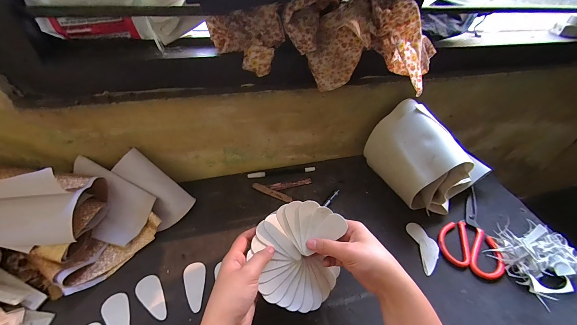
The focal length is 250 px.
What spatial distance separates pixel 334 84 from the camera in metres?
0.41

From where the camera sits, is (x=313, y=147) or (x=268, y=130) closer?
(x=268, y=130)

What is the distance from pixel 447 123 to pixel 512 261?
31.1cm

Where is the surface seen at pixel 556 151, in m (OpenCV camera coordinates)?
(0.911, -0.037, 0.850)

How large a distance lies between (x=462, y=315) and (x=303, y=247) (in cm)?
26.0

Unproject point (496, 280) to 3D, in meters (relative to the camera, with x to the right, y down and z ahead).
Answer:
(0.336, 0.190, 0.404)

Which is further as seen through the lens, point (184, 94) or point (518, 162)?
point (518, 162)

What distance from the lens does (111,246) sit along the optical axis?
15.91 inches

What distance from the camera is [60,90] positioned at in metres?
0.36

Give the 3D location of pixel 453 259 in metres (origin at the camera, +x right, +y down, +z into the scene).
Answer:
(0.278, 0.164, 0.420)

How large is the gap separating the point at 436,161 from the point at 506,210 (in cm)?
25.3

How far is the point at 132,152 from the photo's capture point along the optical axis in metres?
0.42

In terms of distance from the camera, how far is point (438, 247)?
43.8 centimetres

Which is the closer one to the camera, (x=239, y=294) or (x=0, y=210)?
(x=239, y=294)

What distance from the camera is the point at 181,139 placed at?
0.45 meters

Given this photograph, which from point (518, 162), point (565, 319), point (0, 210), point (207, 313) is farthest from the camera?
point (518, 162)

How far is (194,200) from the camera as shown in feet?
1.55

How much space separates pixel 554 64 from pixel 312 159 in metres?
0.64

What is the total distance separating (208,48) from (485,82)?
1.959 ft

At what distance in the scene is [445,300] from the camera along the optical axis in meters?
0.38

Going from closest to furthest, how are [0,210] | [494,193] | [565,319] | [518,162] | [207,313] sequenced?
[207,313]
[0,210]
[565,319]
[494,193]
[518,162]

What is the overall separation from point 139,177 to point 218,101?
186 millimetres

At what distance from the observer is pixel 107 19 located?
34.5cm
